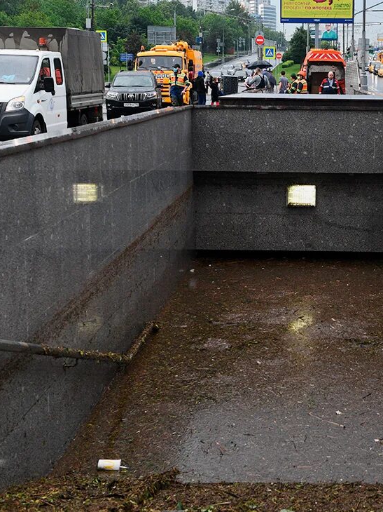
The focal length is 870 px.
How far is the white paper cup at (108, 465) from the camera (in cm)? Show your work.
Edge pixels: (96, 467), (123, 467)
Actual size ≈ 20.2 cm
Size in the image = 123 − 96 = 27 px
Distance from the camera = focal length × actual size / size in the image = 870 × 20.2 / 27 = 650.9 cm
